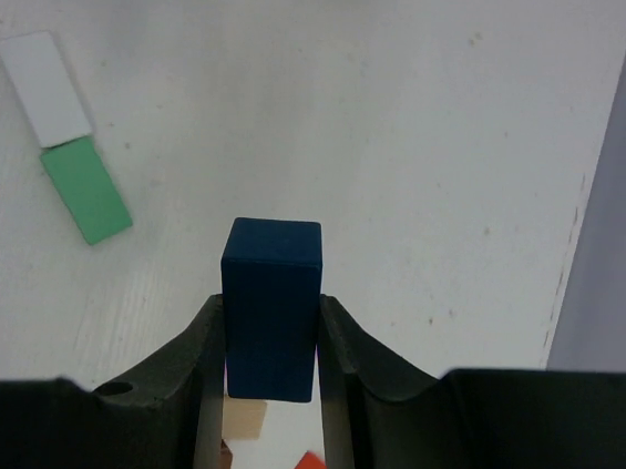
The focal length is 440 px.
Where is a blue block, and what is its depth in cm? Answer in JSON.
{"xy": [273, 260], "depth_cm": 12.7}
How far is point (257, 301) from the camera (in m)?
0.133
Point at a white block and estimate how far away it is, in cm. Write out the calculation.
Position in the image: (31, 58)
Opposite edges: (21, 36), (66, 141)
Size in pixels = sqrt((66 - 21)^2 + (141 - 36)^2) = 114 px
Real size: about 6.1 cm
Distance from the camera = focal length * real size / size in pixels = 440 * 6.1 / 114 = 23.5 cm
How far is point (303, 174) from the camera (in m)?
0.332
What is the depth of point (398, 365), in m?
0.084
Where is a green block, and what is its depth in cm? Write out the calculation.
Position in the image: (73, 163)
Opposite edges: (63, 144), (109, 235)
Size in pixels = sqrt((109 - 63)^2 + (235 - 144)^2) = 102 px
Real size: about 5.9 cm
Distance from the camera = focal length * real size / size in pixels = 440 * 5.9 / 102 = 25.5 cm
